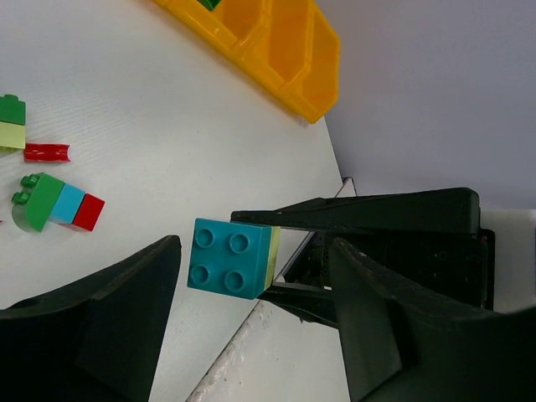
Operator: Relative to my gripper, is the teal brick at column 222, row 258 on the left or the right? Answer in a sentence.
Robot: Pretty sure it's left.
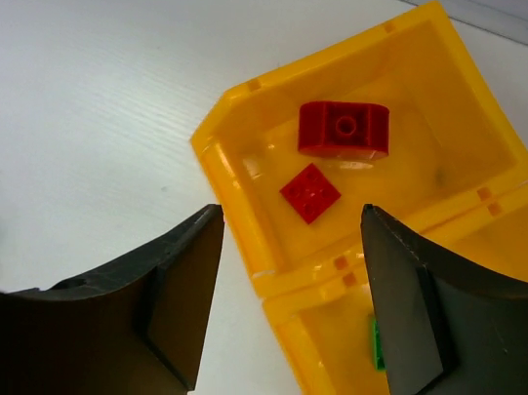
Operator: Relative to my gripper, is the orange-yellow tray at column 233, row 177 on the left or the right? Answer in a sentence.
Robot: Pretty sure it's left.
